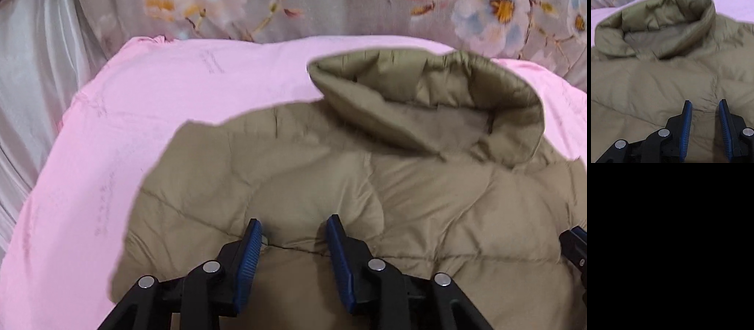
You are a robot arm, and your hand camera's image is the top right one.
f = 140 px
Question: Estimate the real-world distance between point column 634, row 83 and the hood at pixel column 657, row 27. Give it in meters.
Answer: about 0.163 meters

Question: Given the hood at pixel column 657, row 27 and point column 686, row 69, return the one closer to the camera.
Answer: point column 686, row 69

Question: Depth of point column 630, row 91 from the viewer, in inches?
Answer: about 6.0 inches

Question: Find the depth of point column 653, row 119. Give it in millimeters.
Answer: about 131 millimeters

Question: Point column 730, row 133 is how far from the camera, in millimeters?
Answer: about 75 millimeters

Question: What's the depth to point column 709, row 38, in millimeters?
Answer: about 204 millimeters

